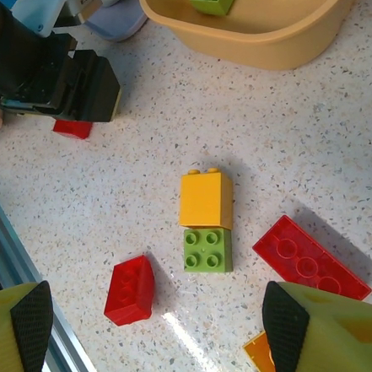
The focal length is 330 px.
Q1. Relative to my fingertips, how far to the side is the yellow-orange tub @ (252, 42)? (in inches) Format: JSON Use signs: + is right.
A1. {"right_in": 2.4}

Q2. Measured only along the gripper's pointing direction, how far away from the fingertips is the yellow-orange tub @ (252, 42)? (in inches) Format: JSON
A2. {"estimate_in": 6.2}

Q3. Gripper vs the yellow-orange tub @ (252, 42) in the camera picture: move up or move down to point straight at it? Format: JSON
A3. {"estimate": "up"}

